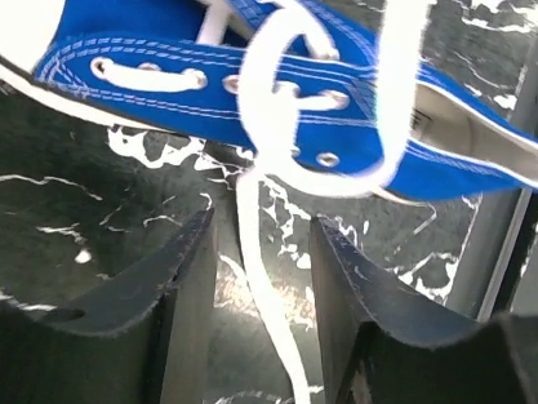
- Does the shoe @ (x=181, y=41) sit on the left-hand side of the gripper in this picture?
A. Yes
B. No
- A. Yes
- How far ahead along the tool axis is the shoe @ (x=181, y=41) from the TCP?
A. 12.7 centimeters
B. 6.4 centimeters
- B. 6.4 centimeters
